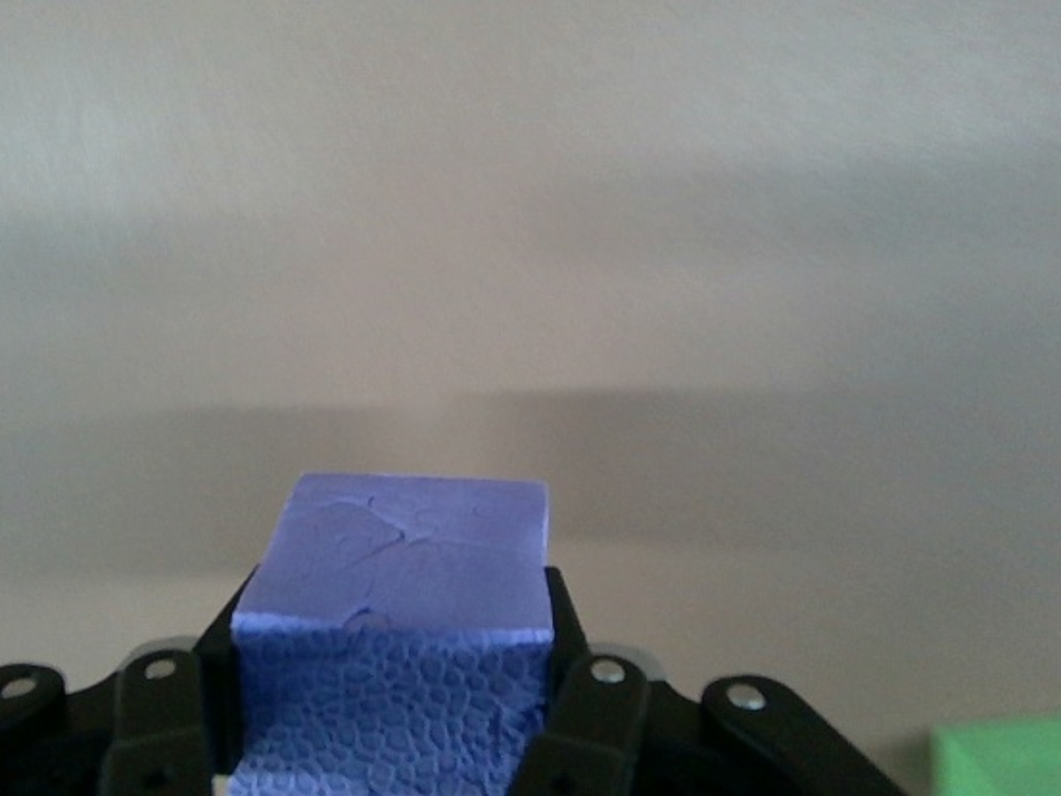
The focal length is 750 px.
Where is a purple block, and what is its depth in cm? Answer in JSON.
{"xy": [394, 622], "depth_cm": 11.9}
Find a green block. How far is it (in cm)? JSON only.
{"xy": [1008, 756], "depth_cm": 28.0}
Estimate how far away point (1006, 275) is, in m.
0.262
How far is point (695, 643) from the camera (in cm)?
29.6
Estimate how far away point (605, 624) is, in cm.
29.5
